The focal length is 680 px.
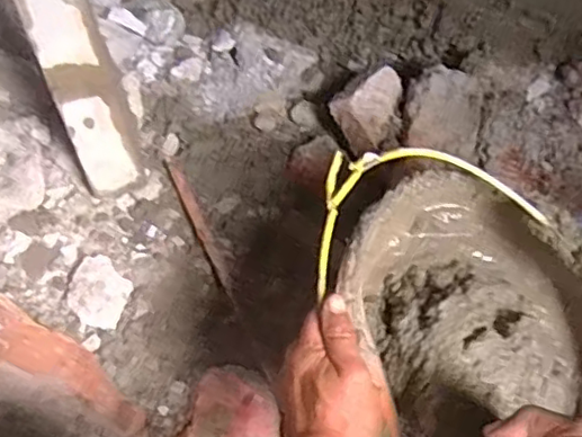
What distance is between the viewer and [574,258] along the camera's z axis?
20.35 inches

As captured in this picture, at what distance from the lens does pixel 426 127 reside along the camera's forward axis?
0.710 meters

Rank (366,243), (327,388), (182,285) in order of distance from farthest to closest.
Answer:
(182,285) > (366,243) > (327,388)

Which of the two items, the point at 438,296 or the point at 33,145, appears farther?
the point at 33,145

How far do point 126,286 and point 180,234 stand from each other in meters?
0.081

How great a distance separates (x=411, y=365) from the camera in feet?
1.698

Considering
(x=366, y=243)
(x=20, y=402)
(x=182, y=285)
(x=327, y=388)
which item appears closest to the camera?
(x=327, y=388)

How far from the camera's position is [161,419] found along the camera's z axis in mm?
662

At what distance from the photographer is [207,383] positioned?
671mm

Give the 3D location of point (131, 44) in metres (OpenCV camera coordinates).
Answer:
(-0.188, -0.205, 0.802)

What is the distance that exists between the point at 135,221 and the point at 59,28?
0.251 m

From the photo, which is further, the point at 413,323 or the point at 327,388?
the point at 413,323

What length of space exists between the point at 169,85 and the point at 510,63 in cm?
39.1

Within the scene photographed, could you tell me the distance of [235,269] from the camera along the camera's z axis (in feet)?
2.386

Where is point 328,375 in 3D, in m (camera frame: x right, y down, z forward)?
(0.026, 0.108, 0.467)

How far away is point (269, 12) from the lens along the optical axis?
2.634 feet

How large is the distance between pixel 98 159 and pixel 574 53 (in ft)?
1.752

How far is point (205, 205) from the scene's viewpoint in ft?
2.449

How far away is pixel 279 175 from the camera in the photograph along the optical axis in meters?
0.763

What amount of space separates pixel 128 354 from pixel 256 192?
0.220 m

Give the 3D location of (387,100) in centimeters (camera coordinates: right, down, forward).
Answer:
(10.5, -12.7, 72.9)

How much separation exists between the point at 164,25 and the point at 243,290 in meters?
0.348

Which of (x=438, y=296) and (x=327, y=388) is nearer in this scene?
(x=327, y=388)
